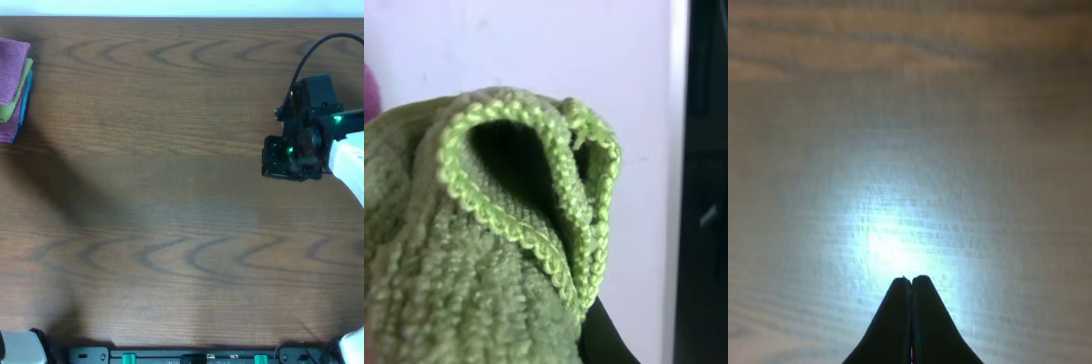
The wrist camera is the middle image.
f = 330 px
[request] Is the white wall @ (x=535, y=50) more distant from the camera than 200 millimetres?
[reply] Yes.
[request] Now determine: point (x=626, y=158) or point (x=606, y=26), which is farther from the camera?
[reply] Point (x=626, y=158).
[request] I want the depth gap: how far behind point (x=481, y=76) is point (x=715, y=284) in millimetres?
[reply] ~2453 millimetres.
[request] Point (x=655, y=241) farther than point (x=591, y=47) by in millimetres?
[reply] ~102 millimetres.
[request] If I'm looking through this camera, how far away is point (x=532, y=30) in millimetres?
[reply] ~371 millimetres.
